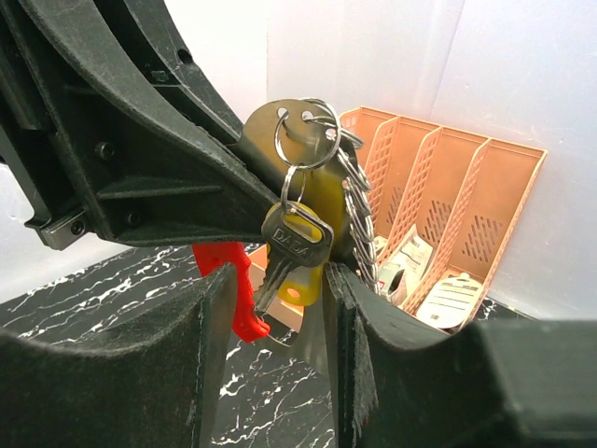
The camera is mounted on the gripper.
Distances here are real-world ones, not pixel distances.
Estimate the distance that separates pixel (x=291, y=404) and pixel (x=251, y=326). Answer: 13.2 inches
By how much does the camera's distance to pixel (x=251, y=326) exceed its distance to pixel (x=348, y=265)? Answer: 2.2 inches
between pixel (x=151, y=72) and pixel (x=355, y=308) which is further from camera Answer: Pixel (x=151, y=72)
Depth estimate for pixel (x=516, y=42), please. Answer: 21.1 inches
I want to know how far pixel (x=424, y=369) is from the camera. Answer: 1.9 inches
